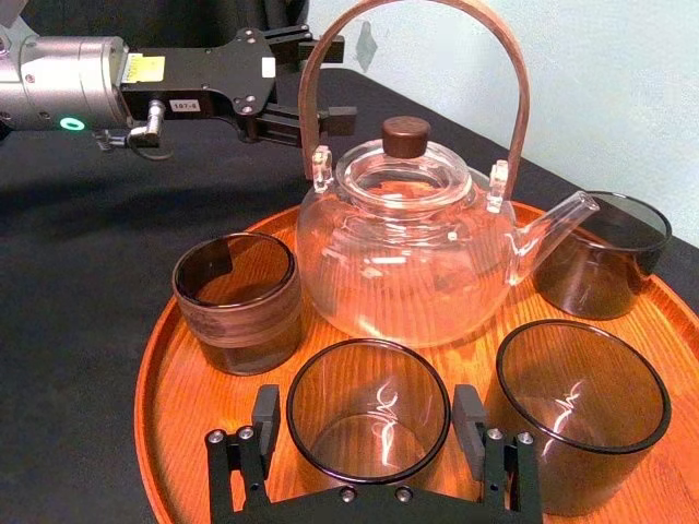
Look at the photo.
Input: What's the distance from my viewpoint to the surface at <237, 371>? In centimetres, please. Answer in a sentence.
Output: Its depth is about 25.4 cm.
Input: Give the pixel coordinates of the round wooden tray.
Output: <165, 416>
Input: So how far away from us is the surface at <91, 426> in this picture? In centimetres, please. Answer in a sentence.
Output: I'd say 23.9 cm.
